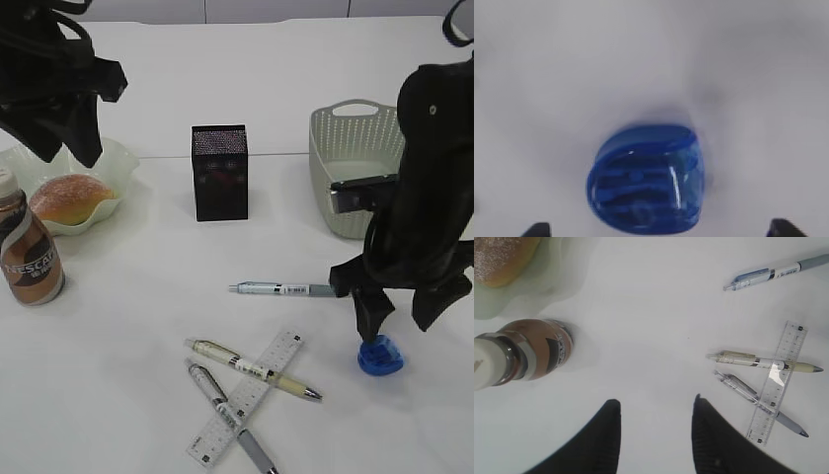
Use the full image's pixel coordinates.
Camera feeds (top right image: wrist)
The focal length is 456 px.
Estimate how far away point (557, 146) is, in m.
0.171
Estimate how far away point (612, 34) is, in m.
0.155
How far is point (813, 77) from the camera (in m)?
0.158
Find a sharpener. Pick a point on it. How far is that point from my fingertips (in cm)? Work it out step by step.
Where the fingertips would meet: pixel (656, 234), depth ≈ 12.1 cm
Sharpener: pixel (644, 178), depth ≈ 15.6 cm
Ahead = object depth - fingertip depth = 15.6 - 12.1 = 3.5 cm
Right of the fingertips ≈ -0.4 cm
Down from the fingertips ≈ -1.2 cm
Distance = √(ahead² + right² + down²) = √(3.5² + (-0.4)² + (-1.2)²) = 3.7 cm
